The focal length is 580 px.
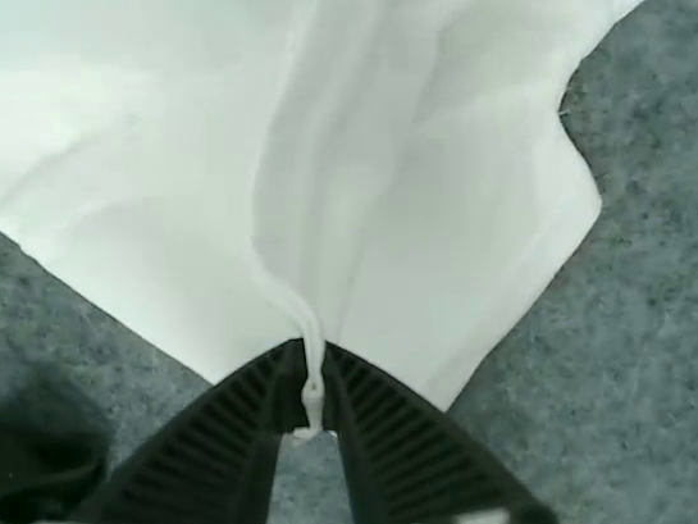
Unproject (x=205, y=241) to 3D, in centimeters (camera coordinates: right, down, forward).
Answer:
(-4.1, -0.6, 16.5)

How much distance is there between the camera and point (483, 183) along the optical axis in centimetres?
15.9

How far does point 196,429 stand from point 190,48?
9.9cm

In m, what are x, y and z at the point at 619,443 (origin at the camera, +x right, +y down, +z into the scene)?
(0.093, 0.063, 0.202)

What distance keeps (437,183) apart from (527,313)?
5.6 cm

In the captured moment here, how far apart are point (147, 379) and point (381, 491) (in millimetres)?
127

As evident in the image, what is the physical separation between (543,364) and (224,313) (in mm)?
105

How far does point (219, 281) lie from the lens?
169 millimetres

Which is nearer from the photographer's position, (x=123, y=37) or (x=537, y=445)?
(x=123, y=37)

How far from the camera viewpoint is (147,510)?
0.268 ft

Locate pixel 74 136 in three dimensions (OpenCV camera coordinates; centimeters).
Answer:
(-7.3, -3.3, 15.4)

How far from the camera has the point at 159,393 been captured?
0.638 ft

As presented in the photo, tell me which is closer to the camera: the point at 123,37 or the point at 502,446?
the point at 123,37

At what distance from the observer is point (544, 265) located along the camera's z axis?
0.173 meters

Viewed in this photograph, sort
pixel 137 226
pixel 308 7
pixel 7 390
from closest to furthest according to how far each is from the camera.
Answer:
pixel 308 7, pixel 137 226, pixel 7 390

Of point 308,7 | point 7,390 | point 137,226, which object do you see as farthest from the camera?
point 7,390

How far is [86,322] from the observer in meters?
0.184

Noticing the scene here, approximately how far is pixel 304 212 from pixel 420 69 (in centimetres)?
4.8

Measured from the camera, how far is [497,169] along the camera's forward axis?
159 mm

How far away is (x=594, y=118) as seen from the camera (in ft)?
0.529

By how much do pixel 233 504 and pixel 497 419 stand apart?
13.3cm

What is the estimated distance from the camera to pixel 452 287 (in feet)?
0.556

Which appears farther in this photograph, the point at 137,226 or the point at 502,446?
the point at 502,446
